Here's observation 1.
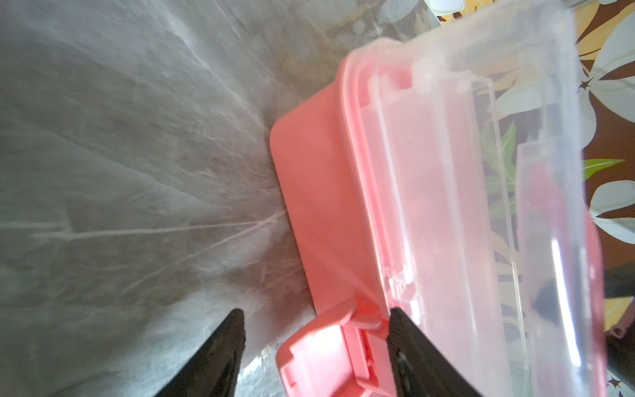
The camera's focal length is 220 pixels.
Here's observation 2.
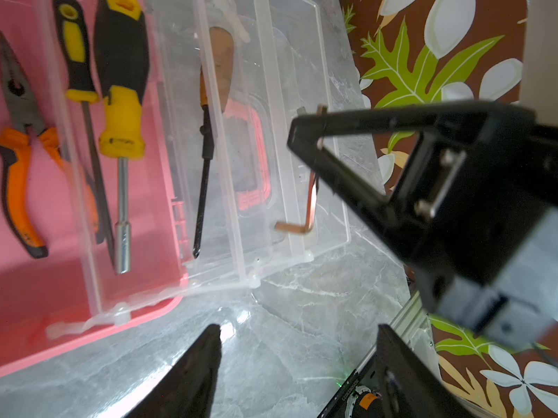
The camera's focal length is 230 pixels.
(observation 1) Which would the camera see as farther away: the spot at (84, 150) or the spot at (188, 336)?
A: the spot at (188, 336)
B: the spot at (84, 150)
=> A
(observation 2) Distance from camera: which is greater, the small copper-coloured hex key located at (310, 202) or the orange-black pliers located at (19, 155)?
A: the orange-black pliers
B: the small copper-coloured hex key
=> A
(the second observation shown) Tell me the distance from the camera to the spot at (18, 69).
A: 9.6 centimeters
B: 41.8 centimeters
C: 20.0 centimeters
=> C
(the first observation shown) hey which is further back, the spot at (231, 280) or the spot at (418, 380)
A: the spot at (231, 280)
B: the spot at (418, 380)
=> A
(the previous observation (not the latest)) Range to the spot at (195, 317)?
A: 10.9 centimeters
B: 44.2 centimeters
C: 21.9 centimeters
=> A
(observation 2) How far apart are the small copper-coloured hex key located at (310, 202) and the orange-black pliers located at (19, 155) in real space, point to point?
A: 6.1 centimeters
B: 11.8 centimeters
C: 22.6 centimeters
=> C
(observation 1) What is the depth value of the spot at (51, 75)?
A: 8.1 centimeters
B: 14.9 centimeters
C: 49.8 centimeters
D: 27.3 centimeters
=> A
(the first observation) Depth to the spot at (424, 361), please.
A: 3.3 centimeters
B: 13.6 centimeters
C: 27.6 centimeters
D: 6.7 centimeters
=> D
